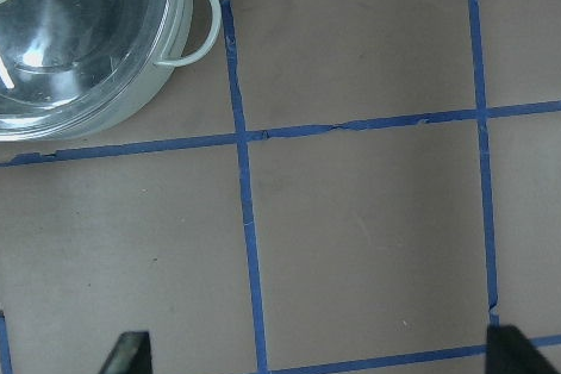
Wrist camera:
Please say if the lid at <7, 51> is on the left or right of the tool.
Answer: Left
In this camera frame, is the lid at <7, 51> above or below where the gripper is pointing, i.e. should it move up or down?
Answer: Up
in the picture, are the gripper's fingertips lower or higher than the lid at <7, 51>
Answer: Lower
